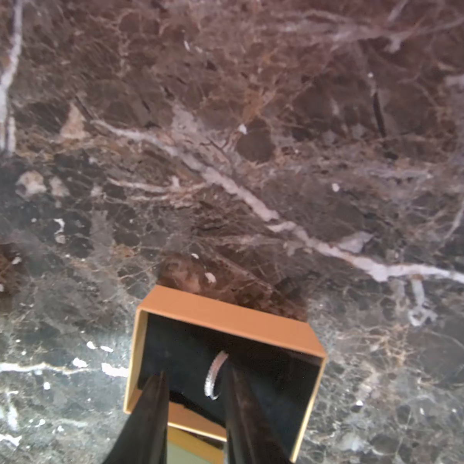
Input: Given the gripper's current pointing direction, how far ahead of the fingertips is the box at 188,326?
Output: 2.3 cm
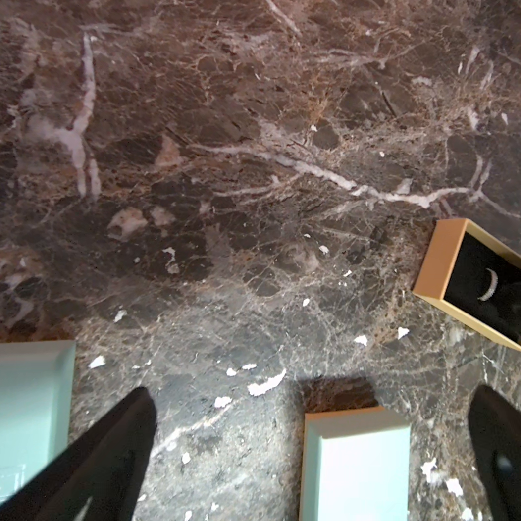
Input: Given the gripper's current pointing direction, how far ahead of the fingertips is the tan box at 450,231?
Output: 11.8 cm
